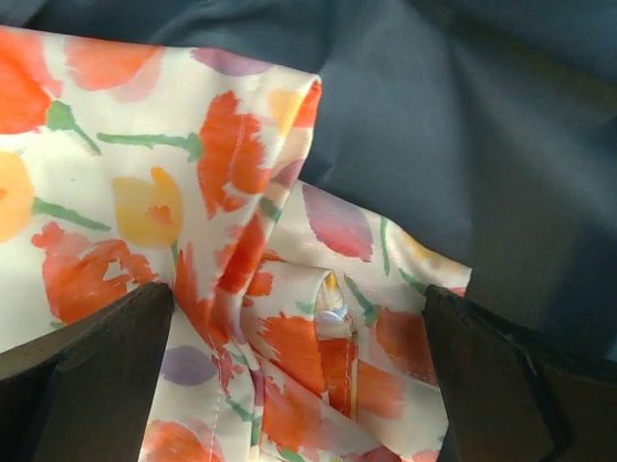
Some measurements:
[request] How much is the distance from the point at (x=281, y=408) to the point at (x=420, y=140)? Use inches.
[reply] Close to 3.8 inches.
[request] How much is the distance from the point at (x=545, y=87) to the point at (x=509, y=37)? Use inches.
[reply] Close to 0.6 inches.
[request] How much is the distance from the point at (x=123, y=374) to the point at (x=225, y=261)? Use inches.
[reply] Close to 1.6 inches.
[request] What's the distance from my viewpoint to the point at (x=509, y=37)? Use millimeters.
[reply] It's roughly 114 millimeters from the lens.
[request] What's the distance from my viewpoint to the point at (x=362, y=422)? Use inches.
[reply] Looks like 5.6 inches.
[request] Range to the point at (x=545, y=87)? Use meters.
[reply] Roughly 0.114 meters from the viewpoint.
